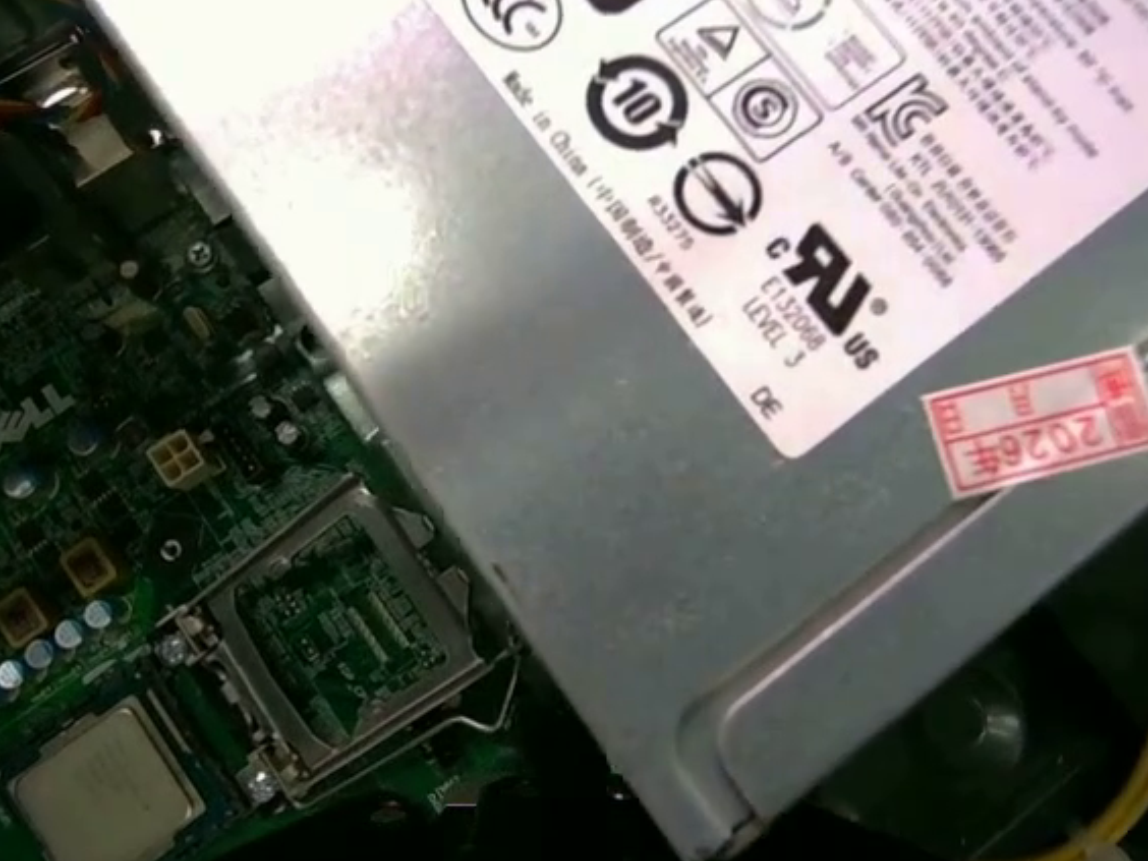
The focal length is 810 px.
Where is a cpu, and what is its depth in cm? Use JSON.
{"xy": [104, 796], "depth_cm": 17.2}
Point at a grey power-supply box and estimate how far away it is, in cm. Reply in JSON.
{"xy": [672, 326], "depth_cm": 5.2}
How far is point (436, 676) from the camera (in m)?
0.184
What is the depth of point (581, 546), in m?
0.050
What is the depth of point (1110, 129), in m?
0.055
